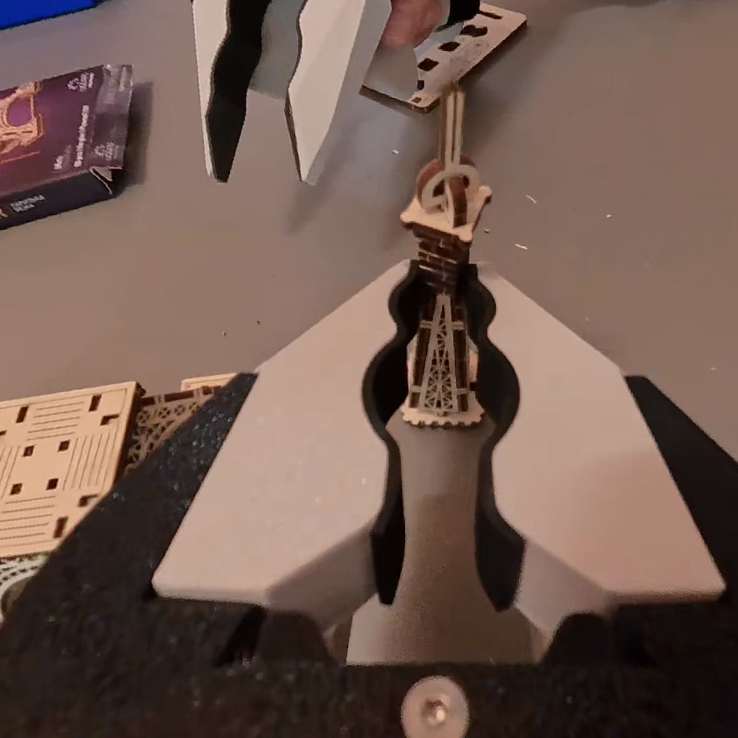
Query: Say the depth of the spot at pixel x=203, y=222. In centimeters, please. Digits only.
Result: 26.5
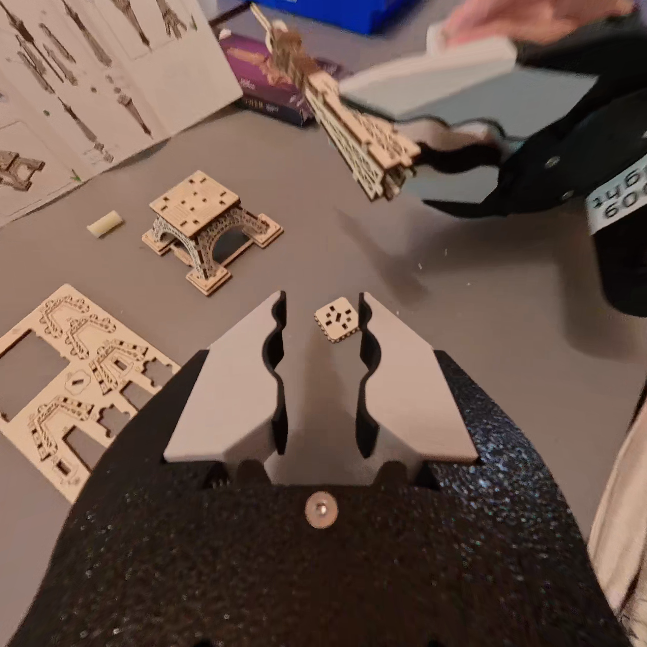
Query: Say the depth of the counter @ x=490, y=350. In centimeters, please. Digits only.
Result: 18.6
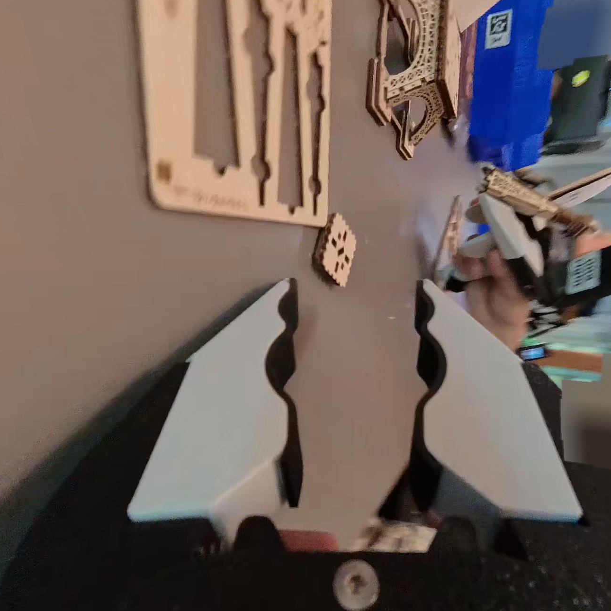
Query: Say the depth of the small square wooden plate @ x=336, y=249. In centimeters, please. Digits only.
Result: 17.8
